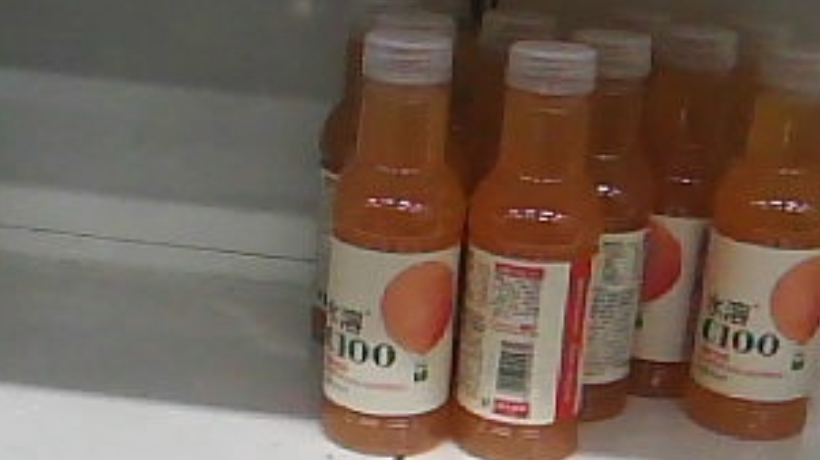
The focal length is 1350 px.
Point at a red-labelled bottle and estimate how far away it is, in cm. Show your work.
Location: (535, 208)
Opposite edges: (469, 245), (593, 259)
Size in the image = √((593 - 469)² + (259 - 245)²) = 125 px
Real size ≈ 5.8 cm
Depth = focal length · real size / size in the image = 1350 · 5.8 / 125 = 62.6 cm
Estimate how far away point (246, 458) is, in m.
0.642
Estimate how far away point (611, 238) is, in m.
0.652
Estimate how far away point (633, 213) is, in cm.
66.1
